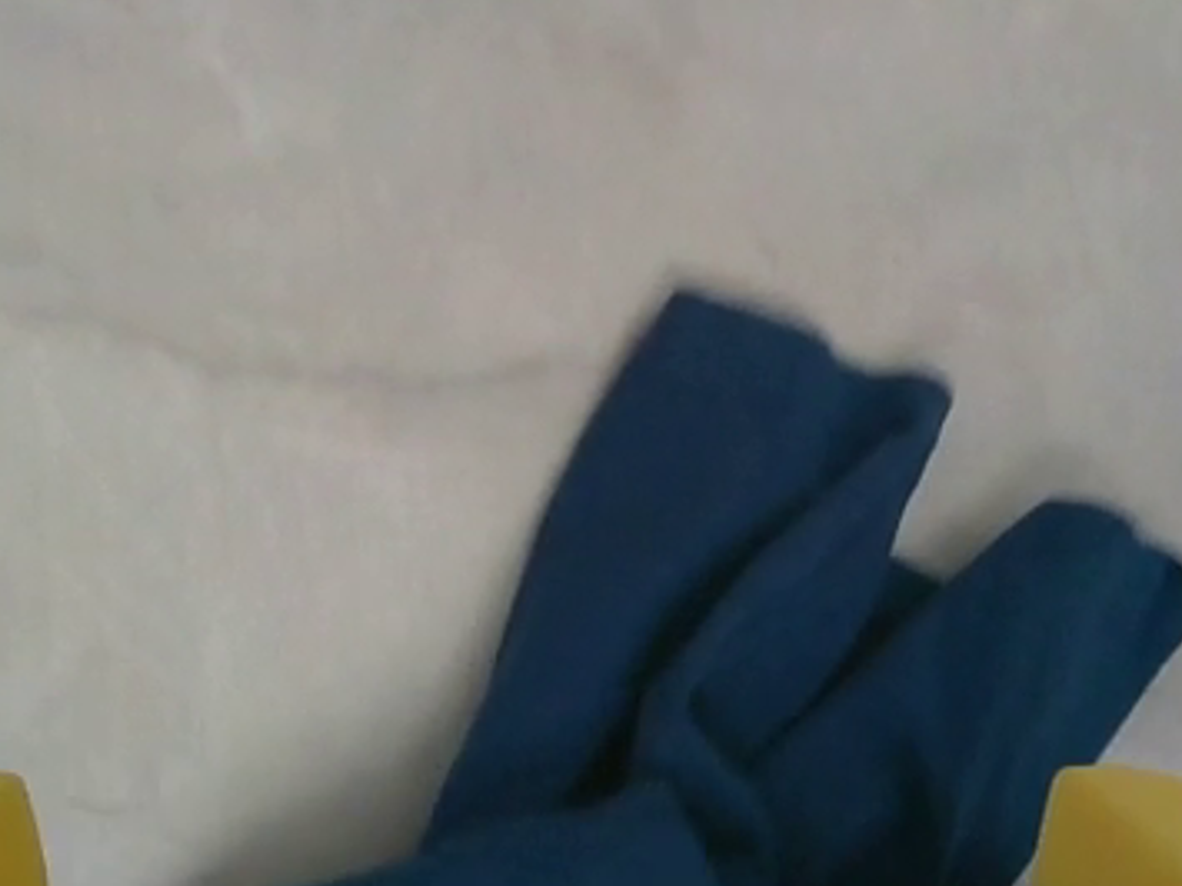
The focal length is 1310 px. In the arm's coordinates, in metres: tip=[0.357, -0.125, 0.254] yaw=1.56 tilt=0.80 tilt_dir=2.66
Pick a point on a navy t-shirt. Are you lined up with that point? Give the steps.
Navy t-shirt: pixel (714, 674)
Going straight down, the gripper lands at: (97, 726)
Offset right in the picture ~ 0.150 m
Offset up in the picture ~ 0.010 m
Picture right, in the arm's axes = (cos(yaw), sin(yaw)) = (cos(1.56), sin(1.56)) = (0.011, 1.000)
Picture up, in the arm's axes = (-sin(yaw), cos(yaw)) = (-1.000, 0.011)
Move = offset right * picture right + offset up * picture up = 0.150 * (0.011, 1.000) + 0.010 * (-1.000, 0.011) = (-0.008, 0.150) m
Goal = tip + move = (0.357, -0.125) + (-0.008, 0.150) = (0.349, 0.025) m
Length of the move = sqrt((-0.008)**2 + 0.150**2) = 0.150 m
Lined up (within 0.02 m)? 0.150 >= 0.02, so no
